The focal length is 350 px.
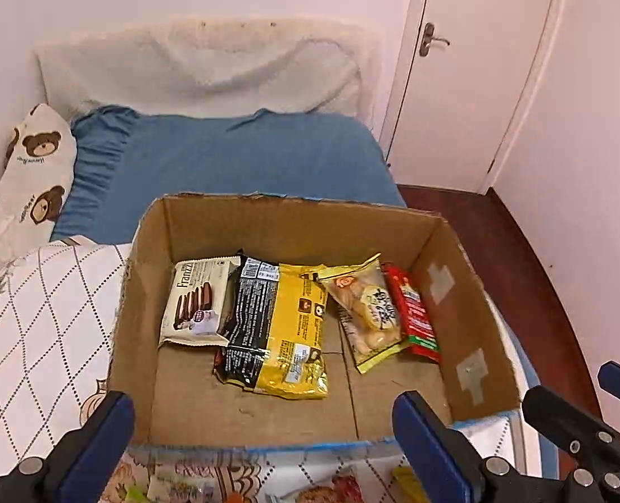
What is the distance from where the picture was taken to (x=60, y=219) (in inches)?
36.68

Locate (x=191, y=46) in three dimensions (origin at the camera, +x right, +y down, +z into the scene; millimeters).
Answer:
(-467, -911, 1247)

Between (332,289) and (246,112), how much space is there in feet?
4.412

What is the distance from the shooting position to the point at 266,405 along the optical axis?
0.311m

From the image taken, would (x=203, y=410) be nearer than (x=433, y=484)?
No

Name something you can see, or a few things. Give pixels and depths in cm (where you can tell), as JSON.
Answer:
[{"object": "black-and-yellow bag", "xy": [282, 330], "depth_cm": 33.3}, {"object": "bear-print pillow", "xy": [23, 196], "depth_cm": 88.3}, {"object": "clear yellow cracker pack", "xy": [366, 308]}, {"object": "red packet", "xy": [414, 314], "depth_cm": 39.9}, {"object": "cream biscuit pack", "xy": [195, 302], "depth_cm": 33.9}, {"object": "blue sheet", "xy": [237, 162], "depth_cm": 121.2}]

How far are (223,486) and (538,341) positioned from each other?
1.754 m

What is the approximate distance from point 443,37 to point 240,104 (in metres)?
1.078

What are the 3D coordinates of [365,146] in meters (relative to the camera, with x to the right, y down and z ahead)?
(0.239, -0.444, 1.407)

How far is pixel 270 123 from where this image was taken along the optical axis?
56.40 inches

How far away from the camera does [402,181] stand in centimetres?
211.0

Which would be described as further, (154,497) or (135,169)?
(135,169)

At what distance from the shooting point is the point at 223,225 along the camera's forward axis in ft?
1.233

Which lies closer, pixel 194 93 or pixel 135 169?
pixel 135 169

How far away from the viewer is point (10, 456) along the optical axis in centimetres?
21.7

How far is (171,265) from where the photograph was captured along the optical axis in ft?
1.263

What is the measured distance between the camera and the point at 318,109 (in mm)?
1558

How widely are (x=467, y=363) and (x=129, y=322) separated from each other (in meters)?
0.337
